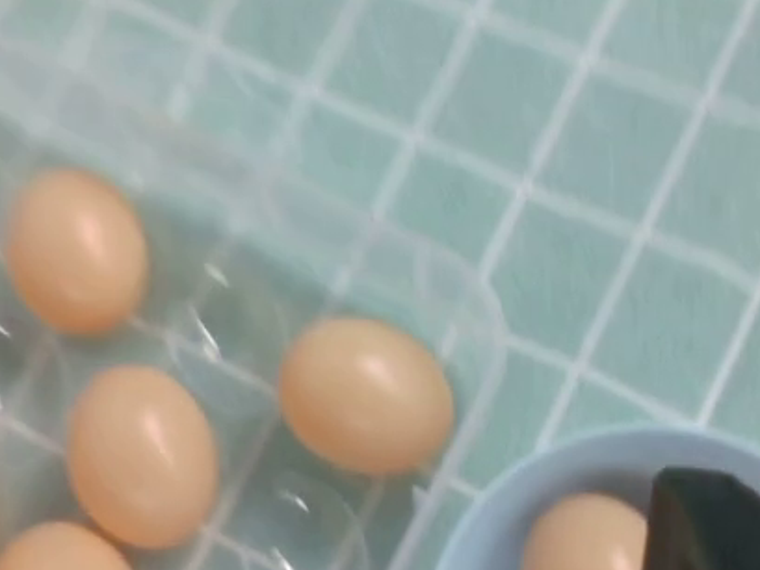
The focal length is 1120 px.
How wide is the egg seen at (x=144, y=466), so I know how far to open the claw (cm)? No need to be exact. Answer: Approximately 4cm.
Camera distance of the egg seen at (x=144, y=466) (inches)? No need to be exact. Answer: Approximately 12in.
